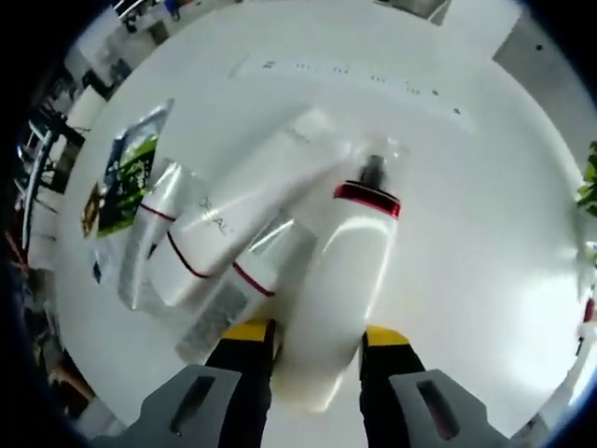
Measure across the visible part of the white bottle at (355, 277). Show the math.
True size ≈ 3.7 cm
Edge pixels: (311, 262), (380, 286)
Size in pixels = √((380 - 311)² + (286 - 262)²) = 73 px
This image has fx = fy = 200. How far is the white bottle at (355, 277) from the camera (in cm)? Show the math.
Distance from the camera = focal length · true size / size in pixels = 200 · 3.7 / 73 = 10.1 cm
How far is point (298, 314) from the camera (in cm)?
9.2
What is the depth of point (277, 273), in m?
0.106
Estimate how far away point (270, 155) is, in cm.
12.5
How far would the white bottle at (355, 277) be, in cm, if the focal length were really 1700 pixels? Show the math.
Distance from the camera = focal length · true size / size in pixels = 1700 · 3.7 / 73 = 86.2 cm
